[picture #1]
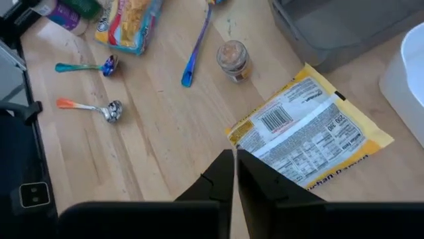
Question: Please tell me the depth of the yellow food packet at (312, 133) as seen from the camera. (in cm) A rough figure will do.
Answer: The depth is 24 centimeters.

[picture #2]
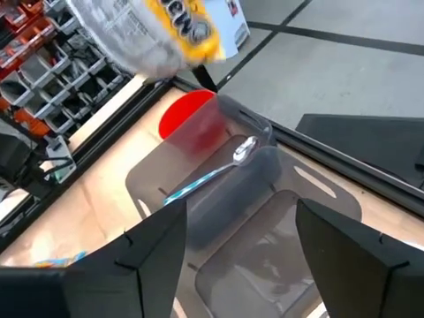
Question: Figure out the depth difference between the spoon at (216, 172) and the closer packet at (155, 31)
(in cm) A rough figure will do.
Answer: Estimated 26 centimeters.

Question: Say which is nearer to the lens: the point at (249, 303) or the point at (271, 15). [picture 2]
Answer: It's the point at (249, 303).

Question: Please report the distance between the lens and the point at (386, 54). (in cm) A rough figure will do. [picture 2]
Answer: 153 centimeters or so.

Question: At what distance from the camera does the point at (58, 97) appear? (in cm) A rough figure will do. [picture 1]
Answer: It's roughly 45 centimeters from the lens.

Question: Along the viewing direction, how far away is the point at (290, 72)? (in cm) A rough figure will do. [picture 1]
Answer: It's 29 centimeters away.

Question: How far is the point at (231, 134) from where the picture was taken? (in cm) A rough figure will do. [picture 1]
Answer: I'd estimate 28 centimeters.

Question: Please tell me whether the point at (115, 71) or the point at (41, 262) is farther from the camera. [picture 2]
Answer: The point at (115, 71) is more distant.

